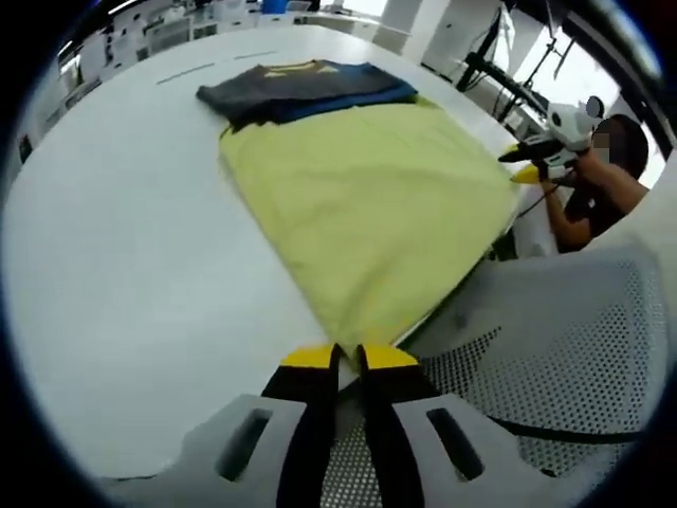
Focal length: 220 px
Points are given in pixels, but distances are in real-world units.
<question>The spot at pixel x=276, y=387 to the spot at pixel x=355, y=61, how far?</question>
<answer>about 56.8cm</answer>
<question>I'd like the distance from the camera to the spot at pixel x=257, y=95.</question>
<answer>about 21.9cm</answer>
<question>distance camera the spot at pixel x=299, y=319</question>
<answer>about 12.5cm</answer>
<question>I want to know how far the spot at pixel x=439, y=257 is from the spot at pixel x=361, y=139.</question>
<answer>about 14.5cm</answer>
<question>the spot at pixel x=355, y=61 vs the spot at pixel x=439, y=257, which is further away</question>
<answer>the spot at pixel x=355, y=61</answer>
<question>Estimate depth: the spot at pixel x=361, y=139.</question>
<answer>about 21.6cm</answer>
<question>What's the depth of the spot at pixel x=276, y=387 in this frame?</question>
<answer>about 7.0cm</answer>
<question>The spot at pixel x=366, y=96 to the spot at pixel x=257, y=95, how far?</question>
<answer>about 15.4cm</answer>
